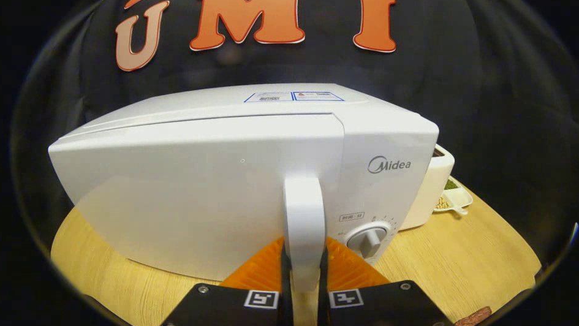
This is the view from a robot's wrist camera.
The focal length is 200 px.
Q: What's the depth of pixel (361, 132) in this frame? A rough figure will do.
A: ~0.10 meters
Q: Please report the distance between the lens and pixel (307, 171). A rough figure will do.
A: ~0.12 meters
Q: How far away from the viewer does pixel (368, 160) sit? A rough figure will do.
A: ~0.11 meters
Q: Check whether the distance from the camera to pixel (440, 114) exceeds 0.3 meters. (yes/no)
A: yes
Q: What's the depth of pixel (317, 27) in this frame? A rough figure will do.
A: ~0.44 meters
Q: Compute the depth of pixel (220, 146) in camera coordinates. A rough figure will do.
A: ~0.11 meters
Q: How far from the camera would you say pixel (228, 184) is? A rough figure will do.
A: ~0.12 meters
